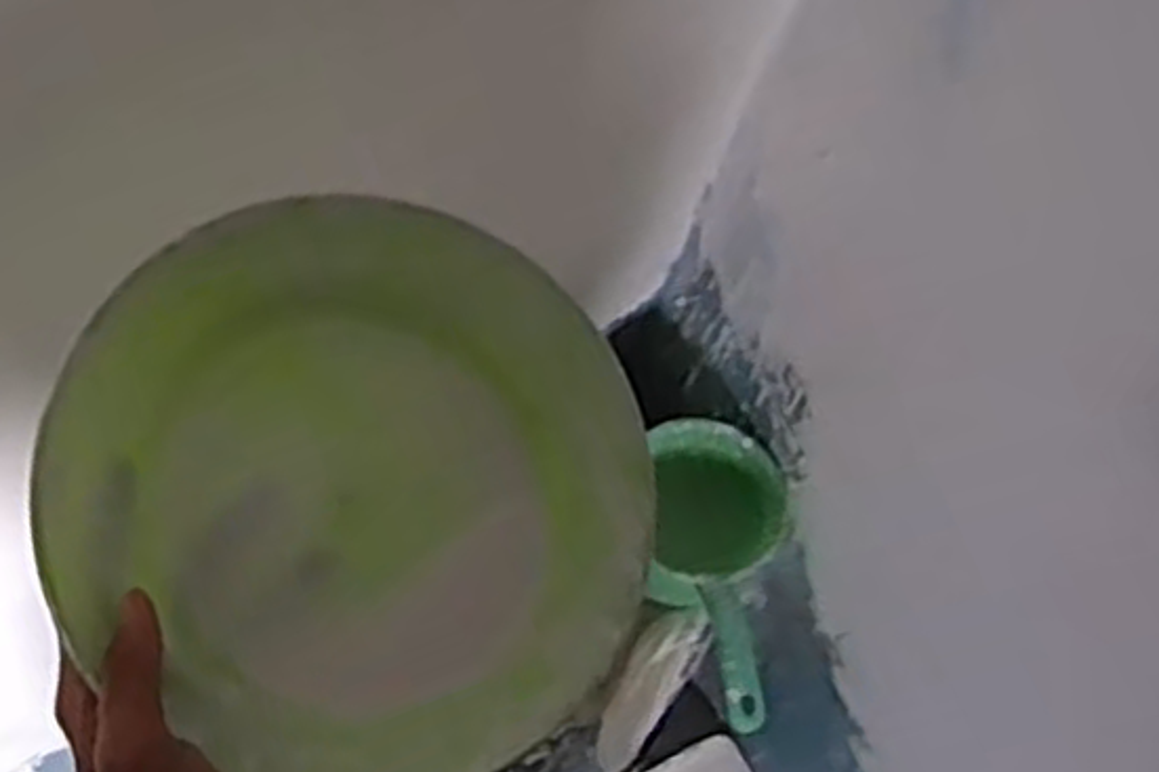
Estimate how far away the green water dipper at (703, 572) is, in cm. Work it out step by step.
Edge pixels: (730, 424), (730, 728)
Actual size ≈ 26.2 cm
Size in the image = 728 - 424 = 304 px
Focal length ≈ 1320 px
Distance from the camera = focal length * actual size / size in the image = 1320 * 26.2 / 304 = 113.8 cm
